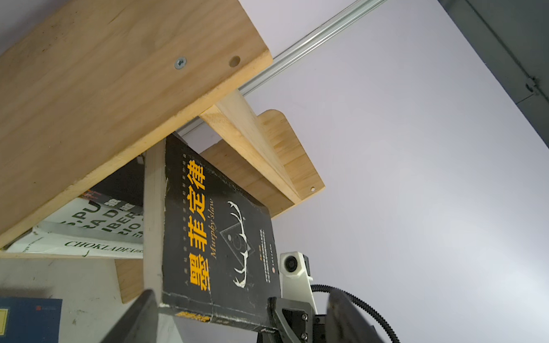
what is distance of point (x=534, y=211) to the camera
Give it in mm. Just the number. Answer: 679
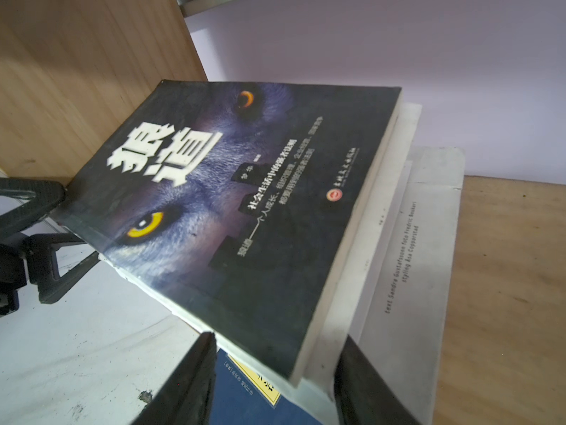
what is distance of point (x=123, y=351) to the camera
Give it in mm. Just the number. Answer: 413
